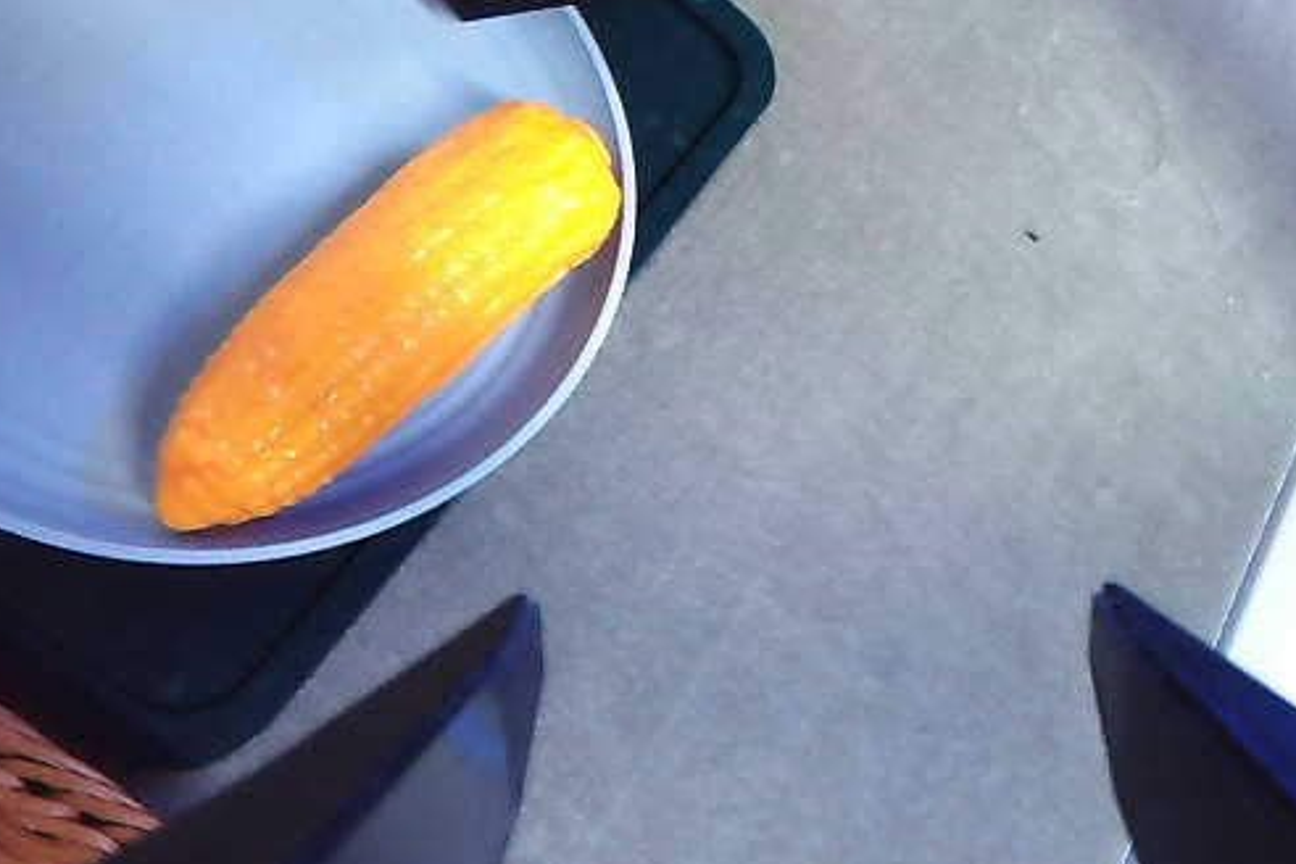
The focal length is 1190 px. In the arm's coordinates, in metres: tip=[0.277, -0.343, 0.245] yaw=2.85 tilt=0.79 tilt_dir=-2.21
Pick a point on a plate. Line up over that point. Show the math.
Plate: at (212, 43)
Spot straight below the gripper: (551, 740)
Offset right in the picture ≈ -0.109 m
Offset up in the picture ≈ 0.183 m
Picture right, in the arm's axes = (cos(yaw), sin(yaw)) = (cos(2.85), sin(2.85)) = (-0.958, 0.287)
Picture up, in the arm's axes = (-sin(yaw), cos(yaw)) = (-0.287, -0.958)
Move = offset right × picture right + offset up × picture up = -0.109 × (-0.958, 0.287) + 0.183 × (-0.287, -0.958) = (0.052, -0.207) m
Target = tip + move = (0.277, -0.343) + (0.052, -0.207) = (0.329, -0.550) m
Length of the move = √(0.052² + (-0.207)²) = 0.213 m
Already lined up (within 0.02 m)? 0.213 ≥ 0.02, so no
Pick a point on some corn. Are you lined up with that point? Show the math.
Corn: at (504, 204)
Spot straight below the gripper: (551, 740)
Offset right in the picture ≈ -0.029 m
Offset up in the picture ≈ 0.127 m
Picture right, in the arm's axes = (cos(yaw), sin(yaw)) = (cos(2.85), sin(2.85)) = (-0.958, 0.287)
Picture up, in the arm's axes = (-sin(yaw), cos(yaw)) = (-0.287, -0.958)
Move = offset right × picture right + offset up × picture up = -0.029 × (-0.958, 0.287) + 0.127 × (-0.287, -0.958) = (-0.009, -0.130) m
Target = tip + move = (0.277, -0.343) + (-0.009, -0.130) = (0.268, -0.473) m
Length of the move = √((-0.009)² + (-0.130)²) = 0.130 m
Lined up (within 0.02 m)? 0.130 ≥ 0.02, so no
